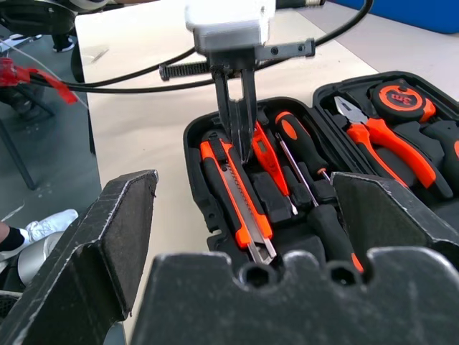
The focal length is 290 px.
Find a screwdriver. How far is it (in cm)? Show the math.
Position in the image: (290, 129)
Opposite edges: (295, 153), (312, 140)
Span in the image = sqrt((312 - 295)**2 + (153 - 140)**2) = 21 px
Real span ~ 2.1 cm
Depth = focal length * real span / span in the image = 290 * 2.1 / 21 = 29.0 cm
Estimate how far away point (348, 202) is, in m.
0.092
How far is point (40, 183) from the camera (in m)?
1.160
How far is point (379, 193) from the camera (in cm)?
7.4
